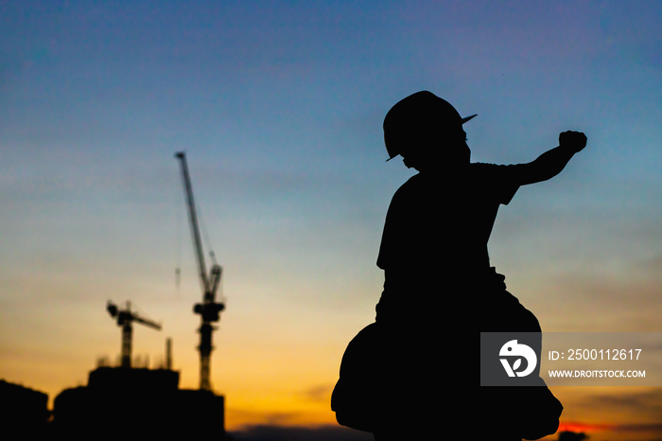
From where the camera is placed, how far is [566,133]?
20.3 ft

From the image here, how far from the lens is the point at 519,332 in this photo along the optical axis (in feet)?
20.6

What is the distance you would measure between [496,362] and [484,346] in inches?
5.4

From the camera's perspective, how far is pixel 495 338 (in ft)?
20.5

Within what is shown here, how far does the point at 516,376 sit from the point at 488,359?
31cm

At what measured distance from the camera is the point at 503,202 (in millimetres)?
6328

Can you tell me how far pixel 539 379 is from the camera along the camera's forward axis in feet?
20.6

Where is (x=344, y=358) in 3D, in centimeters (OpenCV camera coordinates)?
(11, 106, 662)

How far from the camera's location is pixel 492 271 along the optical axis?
20.9 feet

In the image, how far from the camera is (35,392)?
4162 centimetres

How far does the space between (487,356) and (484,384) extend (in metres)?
0.20

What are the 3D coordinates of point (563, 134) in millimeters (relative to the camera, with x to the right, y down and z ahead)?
(1672, -616, 6195)

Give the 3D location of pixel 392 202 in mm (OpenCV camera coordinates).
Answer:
(499, -141, 6926)

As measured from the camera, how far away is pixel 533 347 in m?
6.31

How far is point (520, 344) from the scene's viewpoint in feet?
20.7
